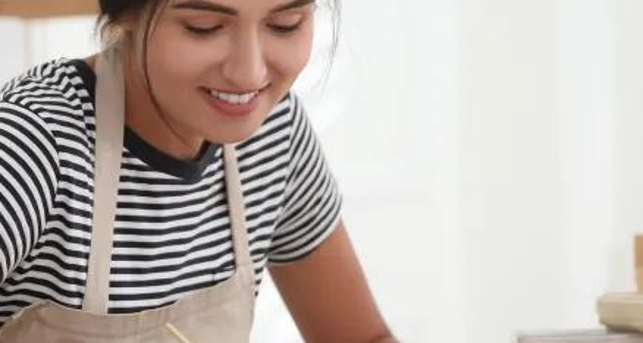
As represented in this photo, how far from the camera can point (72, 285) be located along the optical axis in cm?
158

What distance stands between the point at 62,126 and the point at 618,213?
257cm

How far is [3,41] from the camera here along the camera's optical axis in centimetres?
272

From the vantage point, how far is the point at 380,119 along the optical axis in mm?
3787

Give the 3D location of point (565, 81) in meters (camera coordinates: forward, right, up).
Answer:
(3.91, 0.60, 0.22)

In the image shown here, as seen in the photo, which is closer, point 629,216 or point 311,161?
point 311,161

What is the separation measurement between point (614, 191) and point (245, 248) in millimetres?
2307

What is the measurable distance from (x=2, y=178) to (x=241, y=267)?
0.38m

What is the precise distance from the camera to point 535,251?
396cm

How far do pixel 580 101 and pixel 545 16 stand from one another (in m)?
0.23

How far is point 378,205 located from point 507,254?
0.42 metres

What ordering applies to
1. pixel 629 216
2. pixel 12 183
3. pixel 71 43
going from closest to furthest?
pixel 12 183
pixel 71 43
pixel 629 216

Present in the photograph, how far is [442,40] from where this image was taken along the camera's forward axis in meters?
3.95

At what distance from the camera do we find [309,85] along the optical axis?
356 cm

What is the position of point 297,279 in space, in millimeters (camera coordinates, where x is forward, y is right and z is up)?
(1877, -29, -128)

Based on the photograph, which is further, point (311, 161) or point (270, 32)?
point (311, 161)

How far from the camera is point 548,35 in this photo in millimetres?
3913

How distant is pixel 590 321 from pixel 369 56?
89cm

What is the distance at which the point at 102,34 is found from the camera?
5.31ft

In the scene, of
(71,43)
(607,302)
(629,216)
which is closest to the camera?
(607,302)

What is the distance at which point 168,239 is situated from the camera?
1.67m

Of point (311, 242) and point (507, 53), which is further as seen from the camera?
point (507, 53)

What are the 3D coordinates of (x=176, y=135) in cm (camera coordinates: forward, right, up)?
(167, -15, 4)
